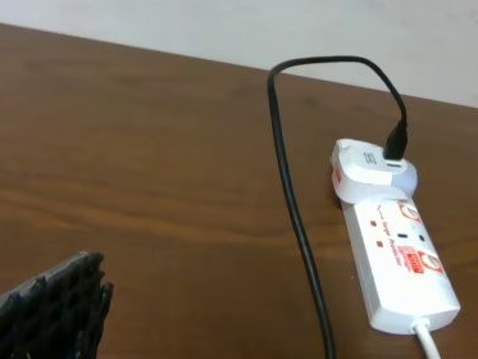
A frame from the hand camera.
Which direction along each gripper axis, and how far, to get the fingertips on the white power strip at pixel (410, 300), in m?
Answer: Looks like 0.075m right, 0.147m down and 0.141m forward.
